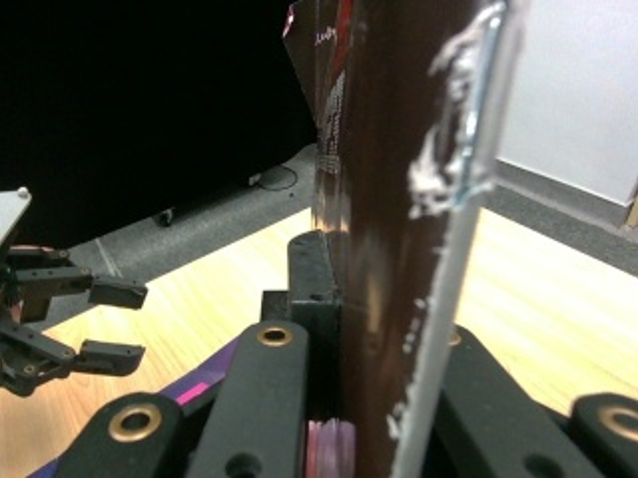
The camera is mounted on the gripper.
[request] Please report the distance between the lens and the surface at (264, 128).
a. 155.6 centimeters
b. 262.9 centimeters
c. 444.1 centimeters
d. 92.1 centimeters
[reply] a. 155.6 centimeters
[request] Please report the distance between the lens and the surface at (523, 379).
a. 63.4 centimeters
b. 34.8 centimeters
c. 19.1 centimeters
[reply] b. 34.8 centimeters
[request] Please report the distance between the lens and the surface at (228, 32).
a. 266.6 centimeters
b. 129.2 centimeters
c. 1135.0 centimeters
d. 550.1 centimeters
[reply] b. 129.2 centimeters
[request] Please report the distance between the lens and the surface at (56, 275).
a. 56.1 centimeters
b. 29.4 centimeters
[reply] b. 29.4 centimeters
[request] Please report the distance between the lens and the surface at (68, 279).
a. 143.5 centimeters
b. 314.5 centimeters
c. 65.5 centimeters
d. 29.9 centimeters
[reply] d. 29.9 centimeters
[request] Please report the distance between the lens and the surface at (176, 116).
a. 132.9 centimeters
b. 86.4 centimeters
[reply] a. 132.9 centimeters
